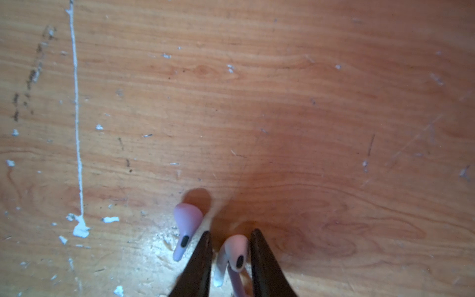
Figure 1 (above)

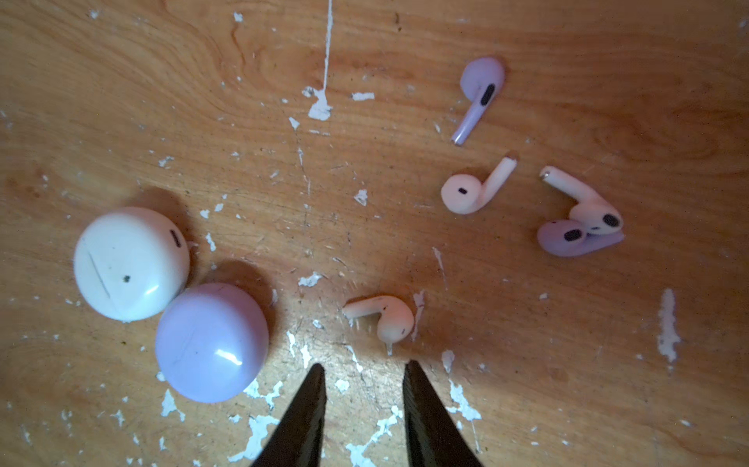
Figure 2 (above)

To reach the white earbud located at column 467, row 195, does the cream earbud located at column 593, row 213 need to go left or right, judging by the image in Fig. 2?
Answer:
left
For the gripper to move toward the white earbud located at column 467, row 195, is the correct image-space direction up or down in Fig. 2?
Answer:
up
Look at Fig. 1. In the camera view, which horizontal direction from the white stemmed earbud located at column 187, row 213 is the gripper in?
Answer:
right
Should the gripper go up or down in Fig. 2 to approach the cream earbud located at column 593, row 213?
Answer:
up
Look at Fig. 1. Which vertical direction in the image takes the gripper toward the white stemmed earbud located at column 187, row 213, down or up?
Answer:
up
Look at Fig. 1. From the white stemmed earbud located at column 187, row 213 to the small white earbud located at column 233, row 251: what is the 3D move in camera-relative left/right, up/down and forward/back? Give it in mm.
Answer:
right 25 millimetres, down 20 millimetres, forward 2 millimetres
